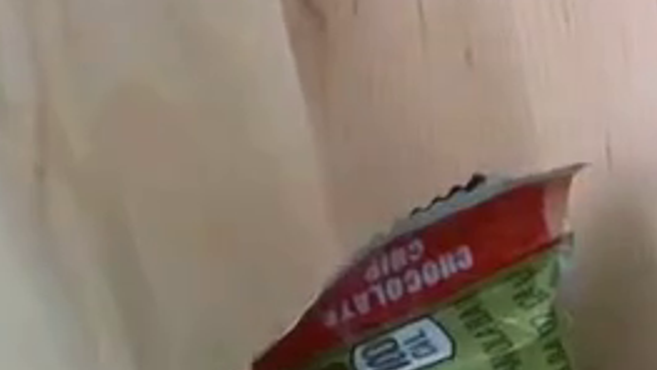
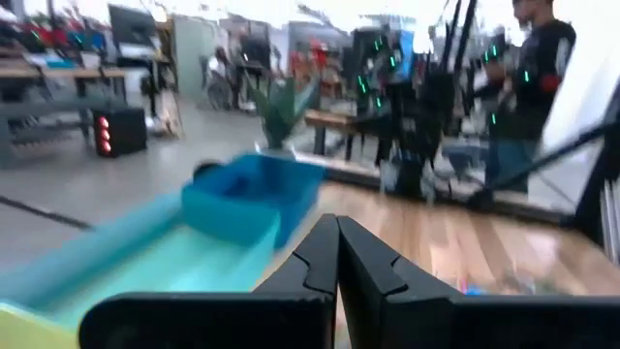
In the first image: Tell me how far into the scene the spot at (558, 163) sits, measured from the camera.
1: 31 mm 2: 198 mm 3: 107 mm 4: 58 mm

3

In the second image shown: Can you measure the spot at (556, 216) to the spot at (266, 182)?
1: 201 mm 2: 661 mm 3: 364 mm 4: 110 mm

2

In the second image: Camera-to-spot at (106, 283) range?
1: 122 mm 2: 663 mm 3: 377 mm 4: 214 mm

3

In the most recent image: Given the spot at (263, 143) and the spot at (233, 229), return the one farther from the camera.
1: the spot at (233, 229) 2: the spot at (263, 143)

2

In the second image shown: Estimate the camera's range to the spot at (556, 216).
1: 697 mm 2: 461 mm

1

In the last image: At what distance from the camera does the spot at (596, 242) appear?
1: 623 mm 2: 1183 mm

1

